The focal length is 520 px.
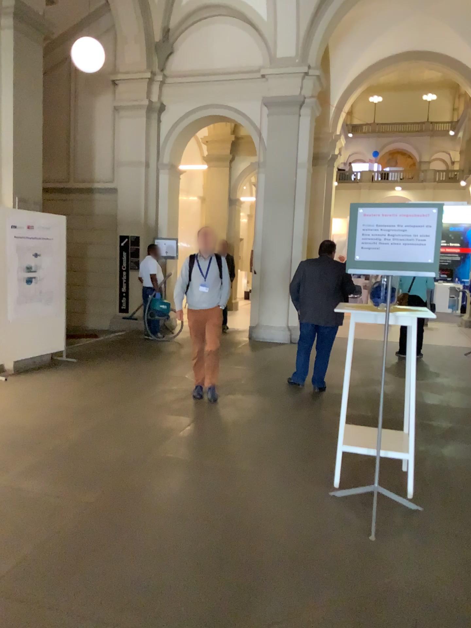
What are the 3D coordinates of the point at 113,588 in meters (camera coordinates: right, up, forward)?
(-0.54, -1.21, 2.28)

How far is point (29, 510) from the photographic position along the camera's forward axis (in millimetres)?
2934

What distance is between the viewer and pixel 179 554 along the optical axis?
2553 mm

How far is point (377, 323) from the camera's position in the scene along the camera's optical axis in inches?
123

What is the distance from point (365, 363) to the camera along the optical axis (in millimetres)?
3406

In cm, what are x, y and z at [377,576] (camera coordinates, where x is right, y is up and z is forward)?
(67, -125, 246)

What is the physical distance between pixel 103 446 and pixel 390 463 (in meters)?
2.12

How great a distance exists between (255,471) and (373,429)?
0.89m

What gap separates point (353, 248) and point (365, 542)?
1.61m

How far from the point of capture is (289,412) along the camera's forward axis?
4.95 m

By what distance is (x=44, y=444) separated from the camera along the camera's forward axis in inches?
154

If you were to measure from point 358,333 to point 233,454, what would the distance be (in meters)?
1.38

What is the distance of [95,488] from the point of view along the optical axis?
10.6 ft

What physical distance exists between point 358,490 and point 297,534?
2.29ft

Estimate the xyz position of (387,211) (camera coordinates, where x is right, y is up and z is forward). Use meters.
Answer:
(0.84, 0.57, 2.90)

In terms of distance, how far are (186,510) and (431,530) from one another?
1382mm

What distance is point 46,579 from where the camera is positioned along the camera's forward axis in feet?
7.64

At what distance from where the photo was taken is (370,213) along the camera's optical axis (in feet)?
9.68
